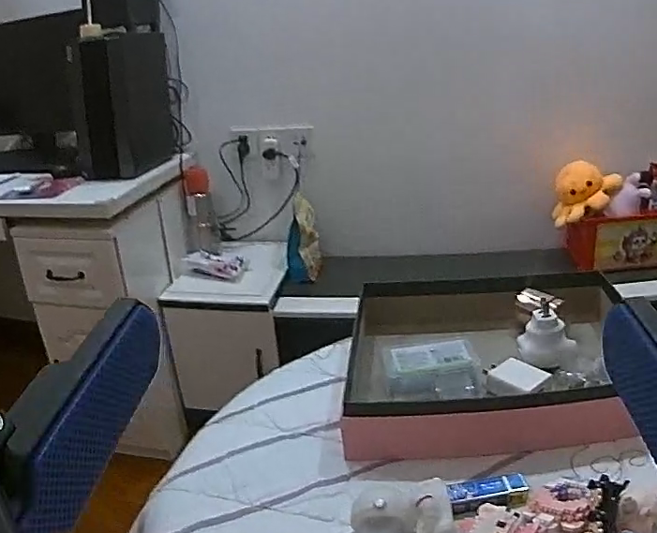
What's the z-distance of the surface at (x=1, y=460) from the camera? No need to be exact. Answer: Depth: 8cm.
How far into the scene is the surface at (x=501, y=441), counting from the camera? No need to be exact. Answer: 43cm.
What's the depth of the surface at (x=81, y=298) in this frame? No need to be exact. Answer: 125cm.
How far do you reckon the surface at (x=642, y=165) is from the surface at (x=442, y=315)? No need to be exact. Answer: Just about 118cm.
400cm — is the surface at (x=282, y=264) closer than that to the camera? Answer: Yes
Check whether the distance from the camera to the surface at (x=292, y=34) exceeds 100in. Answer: No
